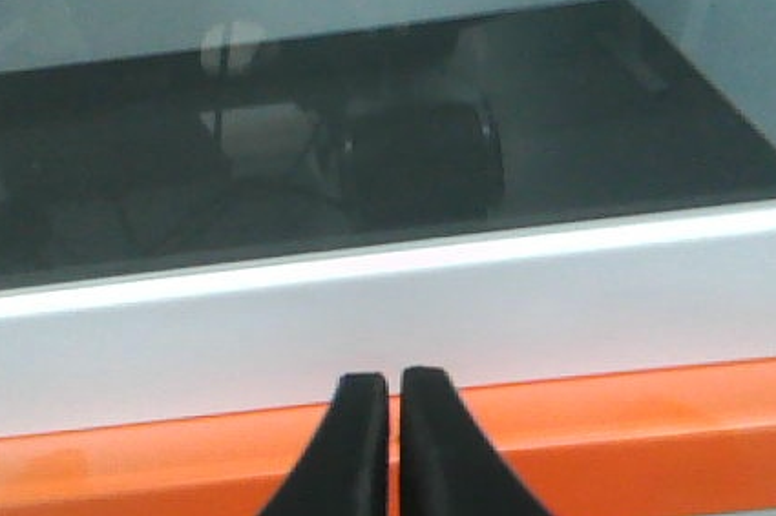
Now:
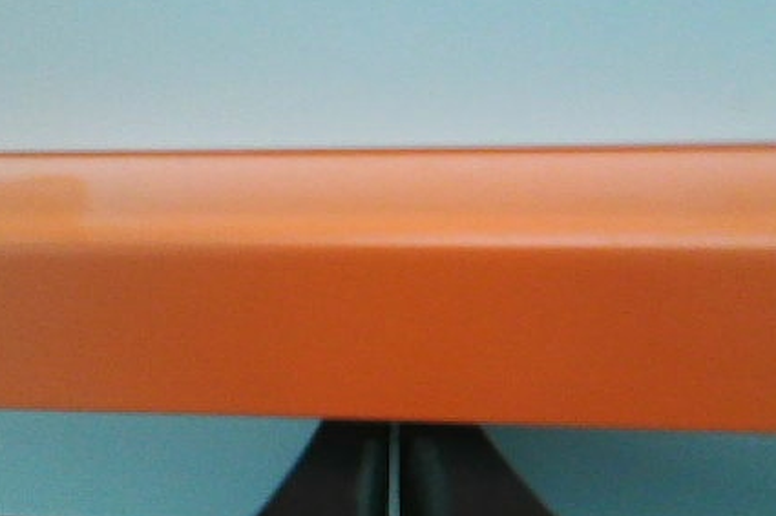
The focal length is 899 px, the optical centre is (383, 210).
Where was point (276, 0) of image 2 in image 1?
[173, 364]
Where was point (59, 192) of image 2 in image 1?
[77, 466]
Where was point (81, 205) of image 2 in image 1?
[91, 475]
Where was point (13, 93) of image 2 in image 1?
[45, 412]
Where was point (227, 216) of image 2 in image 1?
[161, 476]
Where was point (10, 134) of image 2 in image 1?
[44, 429]
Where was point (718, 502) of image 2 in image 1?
out of view
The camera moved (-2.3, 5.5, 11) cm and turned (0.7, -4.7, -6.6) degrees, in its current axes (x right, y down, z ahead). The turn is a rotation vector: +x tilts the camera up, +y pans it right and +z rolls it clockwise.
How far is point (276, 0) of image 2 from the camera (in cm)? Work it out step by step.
In image 1: (173, 364)
Lens distortion: small
Corrected for the turn = (173, 364) rotated by (-0.7, 4.7, 6.6) degrees = (232, 352)
Shift in y = 352 - 0 = 352 px
Pixels from centre = 352 - 210 = 142 px
Depth = (focal length × move down - pixels from centre × move ahead) / shift = (899 × 5.5 - 142 × 11) / 352 = (4944.5 - 1562) / 352 = 3382.5 / 352 = 9.6 cm
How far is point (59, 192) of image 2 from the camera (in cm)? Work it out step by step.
In image 1: (77, 466)
Lens distortion: small
Corrected for the turn = (77, 466) rotated by (-0.7, 4.7, 6.6) degrees = (129, 439)
Shift in y = 439 - 192 = 247 px
Pixels from centre = 439 - 210 = 229 px
Depth = (focal length × move down - pixels from centre × move ahead) / shift = (899 × 5.5 - 229 × 11) / 247 = (4944.5 - 2519) / 247 = 2425.5 / 247 = 9.8 cm
